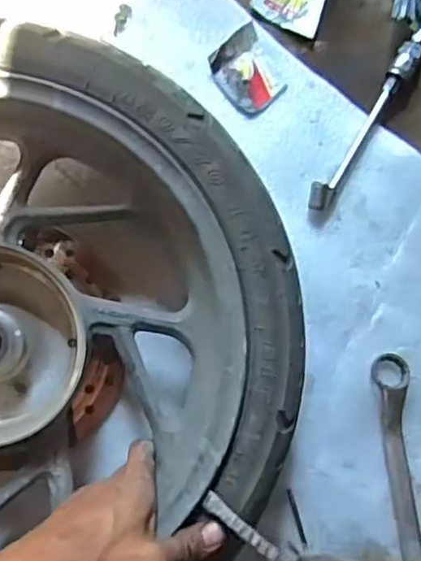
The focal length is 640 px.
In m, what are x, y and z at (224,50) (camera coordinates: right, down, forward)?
(0.013, -0.209, 0.592)

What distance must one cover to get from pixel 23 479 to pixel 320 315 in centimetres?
29.3

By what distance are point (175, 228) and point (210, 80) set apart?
0.179 metres

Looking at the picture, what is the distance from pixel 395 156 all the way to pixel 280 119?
11.1cm

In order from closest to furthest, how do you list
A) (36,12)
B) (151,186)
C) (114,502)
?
(114,502)
(151,186)
(36,12)

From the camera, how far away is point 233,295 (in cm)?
46.9

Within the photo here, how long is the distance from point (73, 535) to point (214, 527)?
105 mm

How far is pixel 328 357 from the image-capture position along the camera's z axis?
0.592 metres

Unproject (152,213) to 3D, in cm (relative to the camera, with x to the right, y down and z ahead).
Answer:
(-4.5, -5.1, 49.1)

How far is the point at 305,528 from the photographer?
1.875ft

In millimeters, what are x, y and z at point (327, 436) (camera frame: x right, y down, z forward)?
(107, 142, 588)

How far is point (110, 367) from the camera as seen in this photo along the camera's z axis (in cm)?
54.8

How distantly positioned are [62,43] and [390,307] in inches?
14.32

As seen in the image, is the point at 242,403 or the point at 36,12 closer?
the point at 242,403

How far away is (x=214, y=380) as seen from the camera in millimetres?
477

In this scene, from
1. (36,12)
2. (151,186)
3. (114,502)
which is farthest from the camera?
(36,12)

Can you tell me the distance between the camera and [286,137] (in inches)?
23.70

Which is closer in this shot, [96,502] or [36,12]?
[96,502]

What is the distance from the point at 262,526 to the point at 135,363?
19.5cm

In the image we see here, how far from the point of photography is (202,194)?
1.534 ft

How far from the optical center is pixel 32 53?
17.77 inches

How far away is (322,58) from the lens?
0.615 metres
